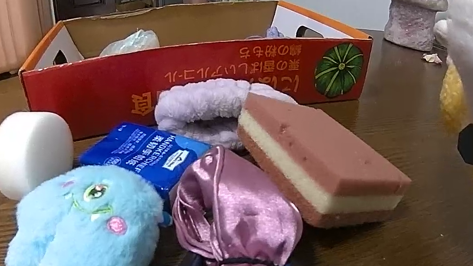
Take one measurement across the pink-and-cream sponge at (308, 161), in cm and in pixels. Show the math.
Physical size ≈ 10.7 cm
Opposite edges: (243, 110), (384, 220)
Size in the image = √((384 − 243)² + (220 − 110)²) = 179 px
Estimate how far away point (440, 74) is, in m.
0.466
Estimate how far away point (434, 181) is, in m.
0.240
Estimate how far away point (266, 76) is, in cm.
29.2
